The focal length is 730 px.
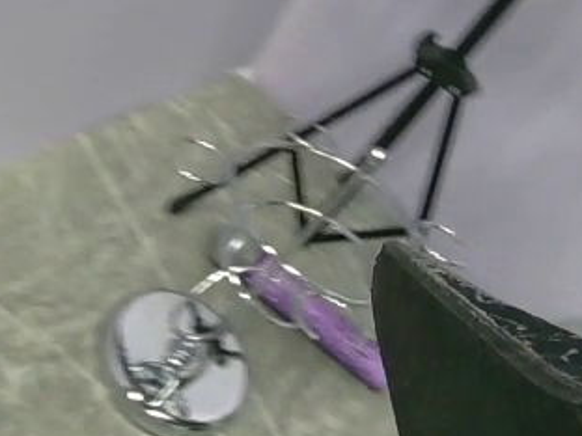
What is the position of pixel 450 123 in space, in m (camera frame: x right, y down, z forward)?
(0.149, -0.091, 0.719)

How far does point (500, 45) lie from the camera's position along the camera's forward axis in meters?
0.91

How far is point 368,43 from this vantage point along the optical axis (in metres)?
0.99

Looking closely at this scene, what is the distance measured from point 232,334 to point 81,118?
0.29m

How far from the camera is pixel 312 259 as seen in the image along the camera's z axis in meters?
0.88

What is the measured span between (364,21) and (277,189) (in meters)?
0.26

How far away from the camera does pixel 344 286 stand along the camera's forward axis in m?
0.88

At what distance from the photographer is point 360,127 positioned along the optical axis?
1041 mm

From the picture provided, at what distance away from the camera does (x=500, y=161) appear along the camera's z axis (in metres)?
0.96

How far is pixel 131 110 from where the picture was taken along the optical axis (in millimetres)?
882

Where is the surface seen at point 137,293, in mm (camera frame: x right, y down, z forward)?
(-152, 74, 712)

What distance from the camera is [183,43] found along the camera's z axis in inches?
33.88

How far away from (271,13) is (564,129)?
40.1 centimetres

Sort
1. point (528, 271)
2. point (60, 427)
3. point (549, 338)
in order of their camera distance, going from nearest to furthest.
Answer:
point (549, 338)
point (60, 427)
point (528, 271)

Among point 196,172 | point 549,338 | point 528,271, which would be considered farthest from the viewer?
point 528,271

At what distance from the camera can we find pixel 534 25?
2.903 feet

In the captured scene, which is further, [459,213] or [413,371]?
[459,213]

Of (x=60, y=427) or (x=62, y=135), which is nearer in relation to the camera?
(x=60, y=427)

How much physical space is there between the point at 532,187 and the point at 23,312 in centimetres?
63.7

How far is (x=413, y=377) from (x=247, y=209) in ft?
2.49

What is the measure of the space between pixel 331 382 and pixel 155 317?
203 mm

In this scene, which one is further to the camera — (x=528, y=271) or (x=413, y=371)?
(x=528, y=271)

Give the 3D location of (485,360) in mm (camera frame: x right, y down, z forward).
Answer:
(24, 18, 97)
